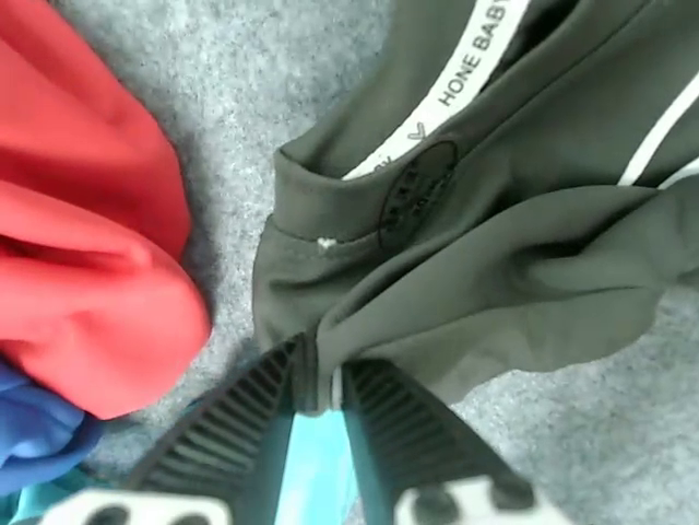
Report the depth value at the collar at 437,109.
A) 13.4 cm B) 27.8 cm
A
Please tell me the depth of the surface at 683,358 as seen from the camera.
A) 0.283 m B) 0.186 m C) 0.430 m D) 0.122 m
B
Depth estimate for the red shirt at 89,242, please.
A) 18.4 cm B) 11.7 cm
B
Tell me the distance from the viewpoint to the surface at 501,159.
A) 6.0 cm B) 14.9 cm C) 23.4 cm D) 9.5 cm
B
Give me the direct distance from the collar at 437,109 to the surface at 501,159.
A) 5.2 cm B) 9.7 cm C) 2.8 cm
C
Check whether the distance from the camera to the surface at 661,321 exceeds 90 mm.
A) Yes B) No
A
